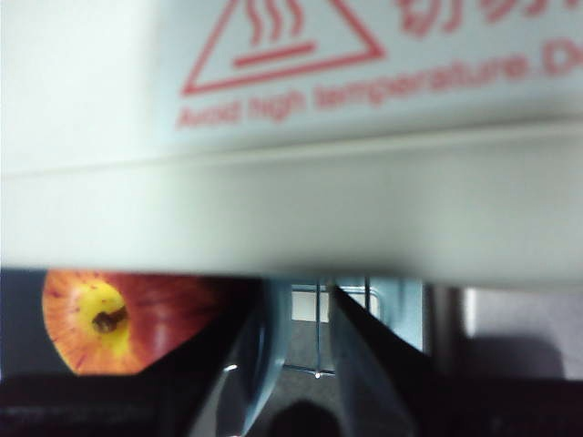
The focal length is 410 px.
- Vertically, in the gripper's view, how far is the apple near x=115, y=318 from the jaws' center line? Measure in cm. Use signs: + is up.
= -0.3
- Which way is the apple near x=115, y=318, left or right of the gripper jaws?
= left
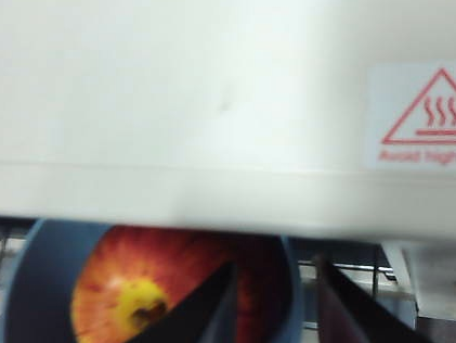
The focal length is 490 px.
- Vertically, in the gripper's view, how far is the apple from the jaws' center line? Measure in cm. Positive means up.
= -1.5
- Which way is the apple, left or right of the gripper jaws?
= left
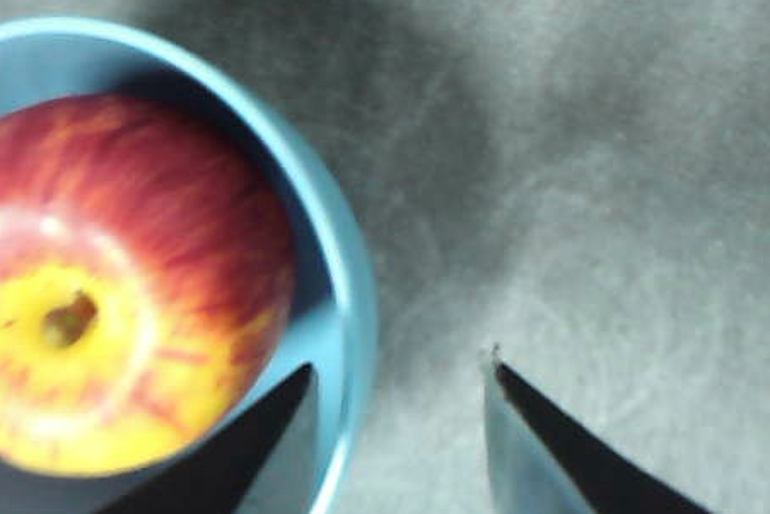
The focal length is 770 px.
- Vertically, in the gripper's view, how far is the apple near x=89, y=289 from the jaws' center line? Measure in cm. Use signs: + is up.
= +1.4
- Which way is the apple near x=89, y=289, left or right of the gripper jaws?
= left
